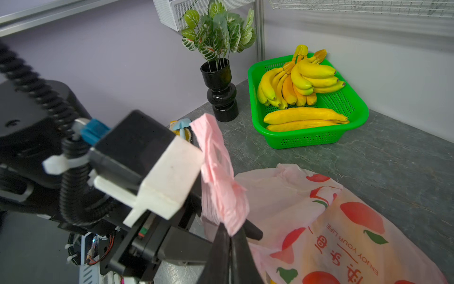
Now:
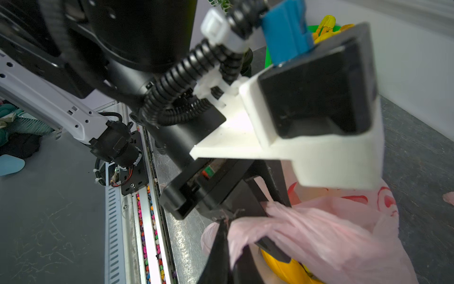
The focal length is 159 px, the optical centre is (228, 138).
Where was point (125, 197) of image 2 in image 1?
[104, 277]
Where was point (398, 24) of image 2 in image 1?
[367, 44]
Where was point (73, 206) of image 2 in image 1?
out of view
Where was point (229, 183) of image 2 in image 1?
moved
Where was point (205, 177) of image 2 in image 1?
moved
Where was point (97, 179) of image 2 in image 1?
[70, 258]
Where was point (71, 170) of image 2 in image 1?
[38, 250]
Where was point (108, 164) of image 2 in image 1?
[84, 235]
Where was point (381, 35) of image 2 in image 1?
[354, 55]
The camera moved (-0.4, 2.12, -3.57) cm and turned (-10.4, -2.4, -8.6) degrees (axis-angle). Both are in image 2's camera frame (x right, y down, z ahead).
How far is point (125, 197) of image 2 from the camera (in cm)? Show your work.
Match in image 1: (104, 277)
Lens distortion: small, but non-square pixels can throw off triangulation
Depth: about 42.8 cm
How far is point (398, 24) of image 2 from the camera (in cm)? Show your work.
Match in image 1: (367, 44)
Lens distortion: small, but non-square pixels can throw off triangulation
Depth: about 40.8 cm
